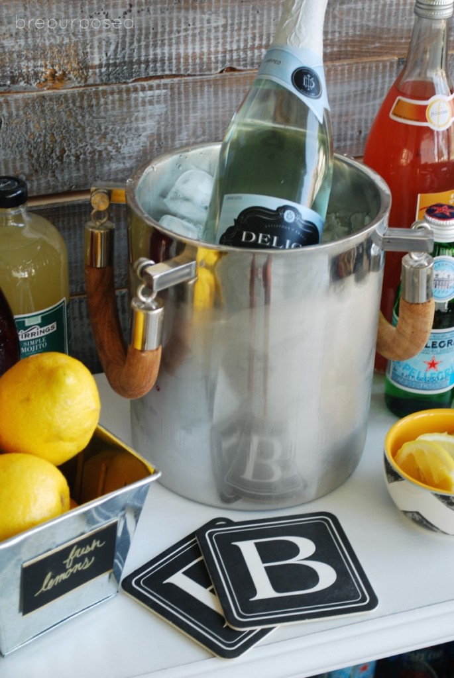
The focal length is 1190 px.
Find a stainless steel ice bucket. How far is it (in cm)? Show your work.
Pixel: (259, 347)
Endpoints: (246, 507), (335, 157)
Span in the image = √((335 - 246)² + (507 - 157)²) = 361 px
Real span ≈ 24.3 cm
Distance = focal length · real span / span in the image = 1190 · 24.3 / 361 = 80.1 cm
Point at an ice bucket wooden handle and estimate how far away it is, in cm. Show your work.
Pixel: (107, 320)
Endpoints: (87, 223), (135, 396)
Span in the image = √((135 - 87)² + (396 - 223)²) = 180 px
Real span ≈ 12.9 cm
Distance = focal length · real span / span in the image = 1190 · 12.9 / 180 = 85.3 cm
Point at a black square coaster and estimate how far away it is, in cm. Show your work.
Pixel: (285, 569)
Endpoints: (205, 561), (368, 581)
Span in the image = √((368 - 205)² + (581 - 561)²) = 164 px
Real span ≈ 10.9 cm
Distance = focal length · real span / span in the image = 1190 · 10.9 / 164 = 79.1 cm
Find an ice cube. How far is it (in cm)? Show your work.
Pixel: (191, 196)
Endpoints: (183, 219), (199, 169)
Span in the image = √((199 - 183)² + (219 - 169)²) = 52 px
Real span ≈ 3.8 cm
Distance = focal length · real span / span in the image = 1190 · 3.8 / 52 = 87.0 cm
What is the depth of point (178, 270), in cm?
74.9
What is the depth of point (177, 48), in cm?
97.1
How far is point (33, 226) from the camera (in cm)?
91.1
